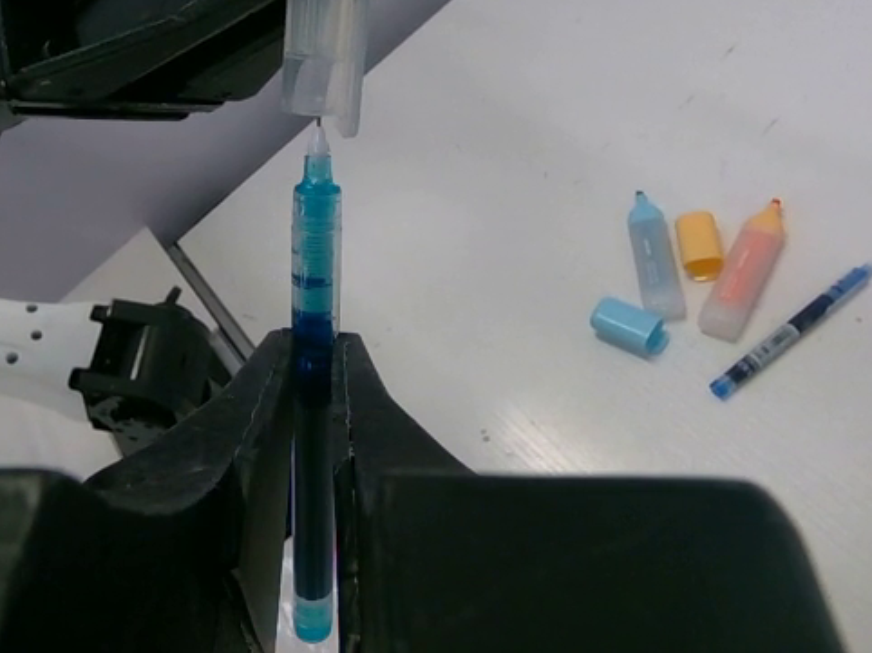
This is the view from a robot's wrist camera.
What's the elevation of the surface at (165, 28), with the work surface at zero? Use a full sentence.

Measured up from the work surface, the surface at (165, 28) is at 36.7 cm.

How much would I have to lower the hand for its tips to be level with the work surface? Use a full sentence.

The tool tip's height over the work surface is 31.0 cm.

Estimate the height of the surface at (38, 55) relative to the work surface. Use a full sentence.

Measured up from the work surface, the surface at (38, 55) is at 36.7 cm.

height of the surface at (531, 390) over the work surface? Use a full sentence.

Measured up from the work surface, the surface at (531, 390) is at 0.0 cm.

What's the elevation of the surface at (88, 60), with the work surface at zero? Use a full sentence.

Relative to the work surface, the height of the surface at (88, 60) is 36.6 cm.

